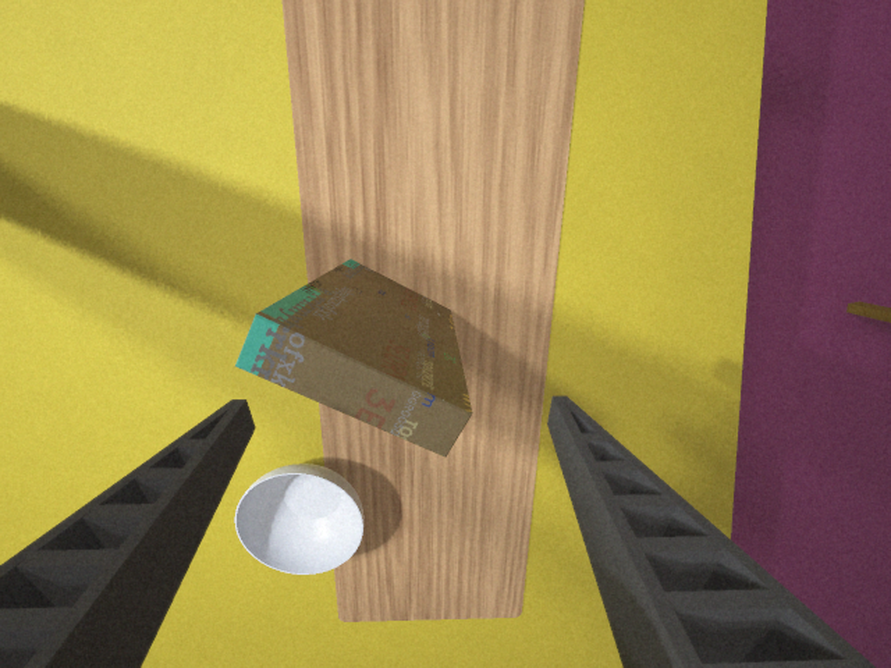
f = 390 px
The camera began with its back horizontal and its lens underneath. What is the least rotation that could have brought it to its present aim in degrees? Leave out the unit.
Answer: 18
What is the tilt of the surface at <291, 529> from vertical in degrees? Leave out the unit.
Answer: 51
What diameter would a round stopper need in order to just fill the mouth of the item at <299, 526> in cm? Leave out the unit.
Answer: 10.7
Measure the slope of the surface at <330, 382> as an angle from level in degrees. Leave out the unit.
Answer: 0
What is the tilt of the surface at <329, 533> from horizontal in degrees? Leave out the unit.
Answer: 42
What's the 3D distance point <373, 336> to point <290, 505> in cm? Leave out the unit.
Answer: 28.1
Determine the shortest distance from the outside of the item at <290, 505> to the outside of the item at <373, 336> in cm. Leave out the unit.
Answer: 14.5
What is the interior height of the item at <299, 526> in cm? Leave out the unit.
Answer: 3.8
